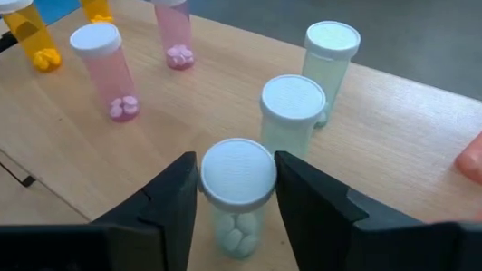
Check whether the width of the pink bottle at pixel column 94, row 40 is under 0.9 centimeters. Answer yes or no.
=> No.
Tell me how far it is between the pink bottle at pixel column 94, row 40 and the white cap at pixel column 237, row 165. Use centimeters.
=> The distance is about 10.7 centimeters.
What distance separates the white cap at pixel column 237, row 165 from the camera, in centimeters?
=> Depth: 10.3 centimeters.
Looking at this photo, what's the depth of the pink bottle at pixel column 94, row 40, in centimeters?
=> The depth is 15.7 centimeters.
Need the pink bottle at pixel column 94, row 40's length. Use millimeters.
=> That's around 64 millimeters.
